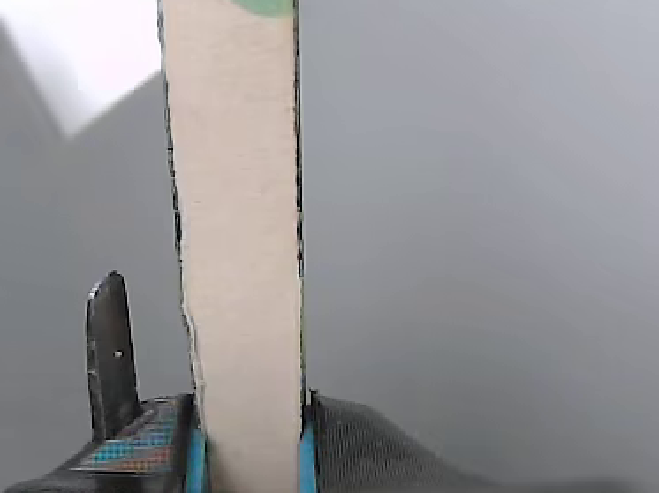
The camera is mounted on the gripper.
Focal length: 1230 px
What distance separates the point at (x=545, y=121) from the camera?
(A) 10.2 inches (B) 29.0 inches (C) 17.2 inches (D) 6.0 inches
(A) 10.2 inches

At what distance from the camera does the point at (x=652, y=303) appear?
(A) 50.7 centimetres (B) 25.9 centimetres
(B) 25.9 centimetres

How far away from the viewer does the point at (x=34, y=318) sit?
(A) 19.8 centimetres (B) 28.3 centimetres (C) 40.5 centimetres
(B) 28.3 centimetres

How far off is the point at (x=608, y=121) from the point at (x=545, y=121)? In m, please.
0.014 metres.

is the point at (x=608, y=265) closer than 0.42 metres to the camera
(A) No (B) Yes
(B) Yes

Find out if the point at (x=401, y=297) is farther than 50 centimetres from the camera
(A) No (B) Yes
(A) No

